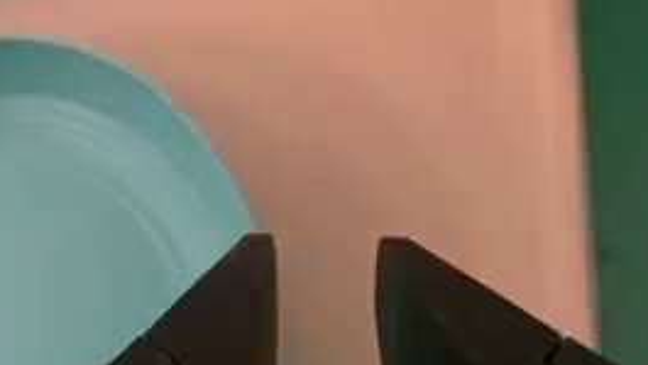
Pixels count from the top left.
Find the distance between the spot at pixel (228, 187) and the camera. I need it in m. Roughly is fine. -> 0.25
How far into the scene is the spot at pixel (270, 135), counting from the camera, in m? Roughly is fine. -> 0.29
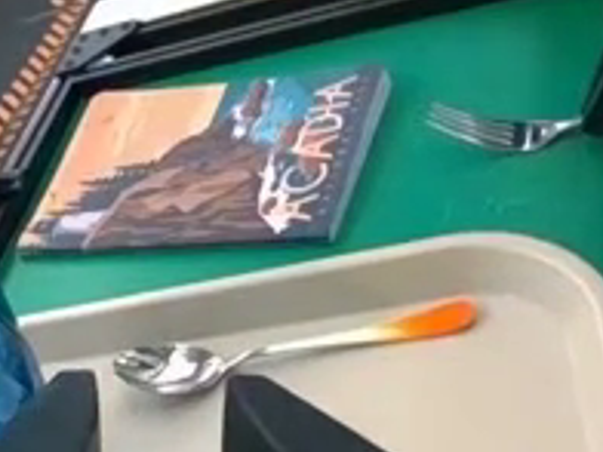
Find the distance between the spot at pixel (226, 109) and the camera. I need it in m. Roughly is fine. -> 0.85
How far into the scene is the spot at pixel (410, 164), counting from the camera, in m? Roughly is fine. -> 0.71
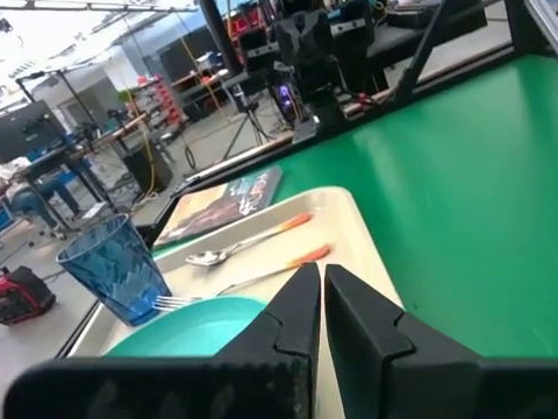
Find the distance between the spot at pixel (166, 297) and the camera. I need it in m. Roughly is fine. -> 0.52
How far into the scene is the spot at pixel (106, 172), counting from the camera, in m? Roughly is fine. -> 5.38
